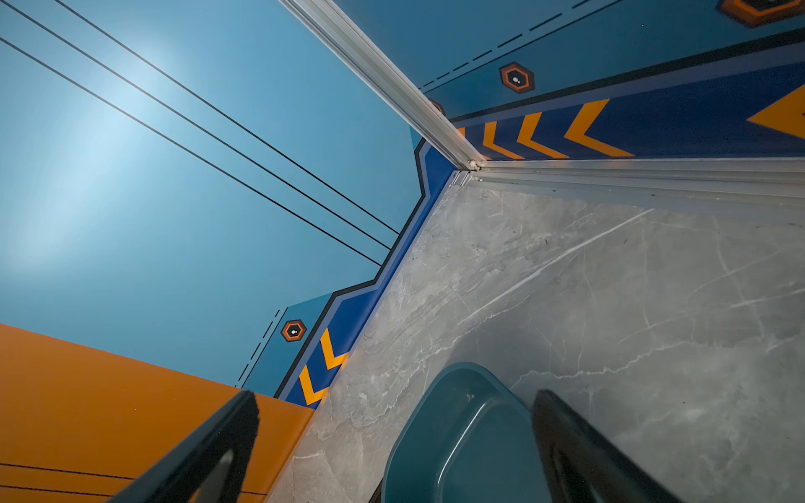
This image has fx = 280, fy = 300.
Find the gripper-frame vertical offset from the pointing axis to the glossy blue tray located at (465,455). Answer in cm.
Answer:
21.7 cm down
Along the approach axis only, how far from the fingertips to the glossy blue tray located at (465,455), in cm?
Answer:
10.1 cm
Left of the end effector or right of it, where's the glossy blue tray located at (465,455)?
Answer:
right
